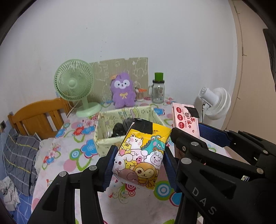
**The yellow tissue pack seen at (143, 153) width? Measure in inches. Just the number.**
1.8

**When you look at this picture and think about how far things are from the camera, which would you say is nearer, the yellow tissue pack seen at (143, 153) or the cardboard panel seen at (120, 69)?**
yellow tissue pack

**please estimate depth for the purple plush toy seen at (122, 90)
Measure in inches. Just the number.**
22.9

